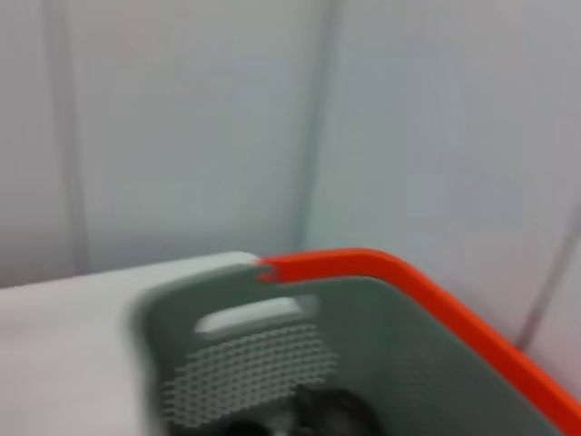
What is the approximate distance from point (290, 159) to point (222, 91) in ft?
0.493

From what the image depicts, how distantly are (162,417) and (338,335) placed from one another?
0.566ft

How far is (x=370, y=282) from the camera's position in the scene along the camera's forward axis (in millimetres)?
497

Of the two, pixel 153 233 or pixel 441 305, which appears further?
pixel 153 233

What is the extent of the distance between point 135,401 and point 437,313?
0.990ft

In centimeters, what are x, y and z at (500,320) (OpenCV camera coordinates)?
(19.4, 9.3, 52.5)

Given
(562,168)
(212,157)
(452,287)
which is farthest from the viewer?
(212,157)

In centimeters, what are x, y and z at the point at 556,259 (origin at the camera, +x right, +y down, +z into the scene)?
(21.6, 3.1, 46.0)

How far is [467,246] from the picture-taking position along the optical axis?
550 mm

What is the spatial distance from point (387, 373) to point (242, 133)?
1.179 feet

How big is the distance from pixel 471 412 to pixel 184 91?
1.509 ft

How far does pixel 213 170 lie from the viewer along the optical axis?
73.2 centimetres

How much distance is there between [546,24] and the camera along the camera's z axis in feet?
1.444

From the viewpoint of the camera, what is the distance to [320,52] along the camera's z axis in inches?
27.76

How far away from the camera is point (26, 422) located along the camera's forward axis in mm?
502

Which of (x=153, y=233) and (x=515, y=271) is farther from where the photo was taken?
(x=153, y=233)

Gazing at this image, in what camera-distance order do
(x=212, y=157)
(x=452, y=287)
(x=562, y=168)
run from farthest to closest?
(x=212, y=157) > (x=452, y=287) > (x=562, y=168)

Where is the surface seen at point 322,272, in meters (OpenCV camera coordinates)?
(0.023, 0.044, 0.476)

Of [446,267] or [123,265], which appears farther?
[123,265]

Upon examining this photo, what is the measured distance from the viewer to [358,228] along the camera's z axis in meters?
0.723

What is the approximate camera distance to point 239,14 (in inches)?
24.93

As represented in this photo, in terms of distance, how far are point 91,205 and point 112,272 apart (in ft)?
0.289

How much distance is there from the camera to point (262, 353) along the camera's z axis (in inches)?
19.28
